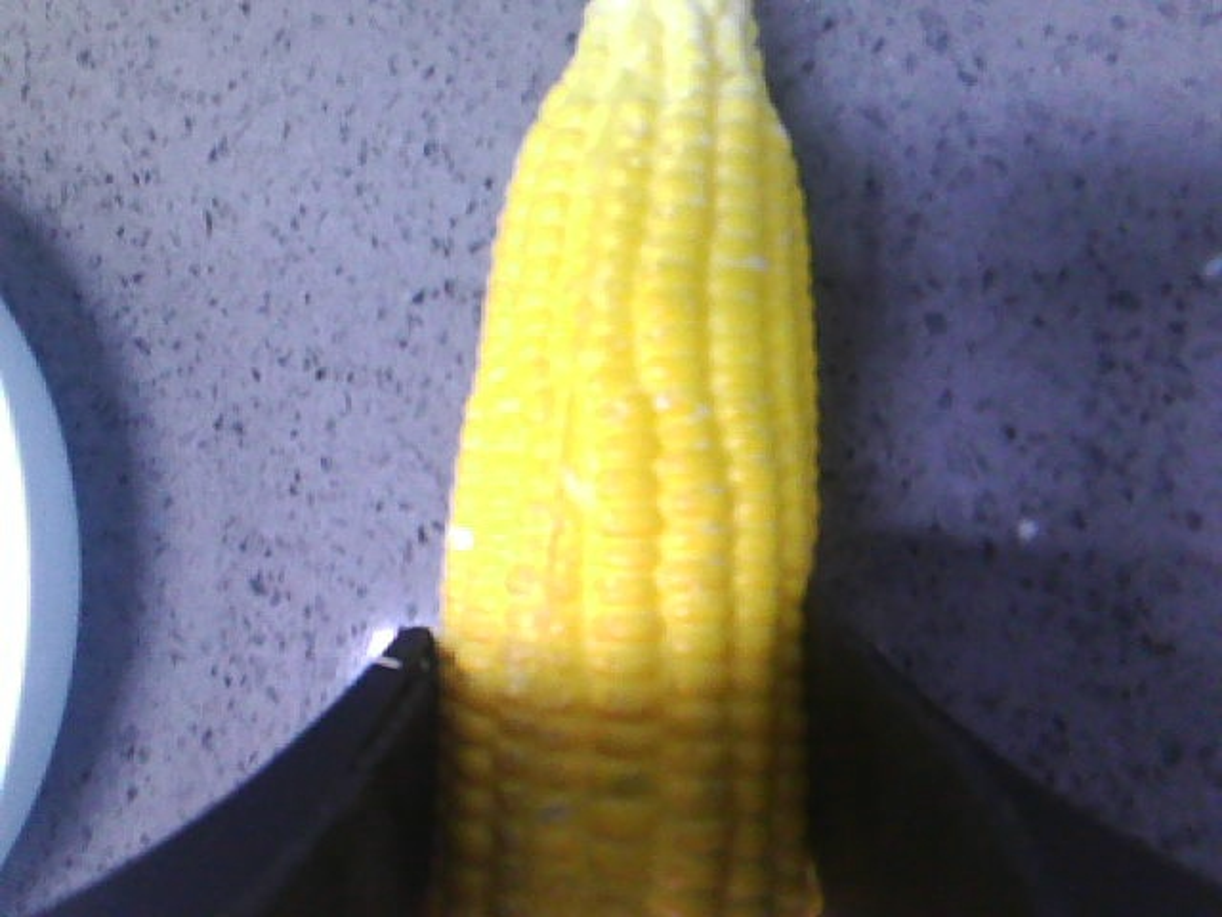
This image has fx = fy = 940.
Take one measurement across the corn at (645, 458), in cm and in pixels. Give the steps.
True size ≈ 4.4 cm
Edge pixels: (457, 458), (816, 458)
Size in pixels = 816 - 457 = 359 px
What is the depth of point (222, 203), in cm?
17.3
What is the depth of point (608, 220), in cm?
11.1
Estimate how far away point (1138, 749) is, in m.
0.127
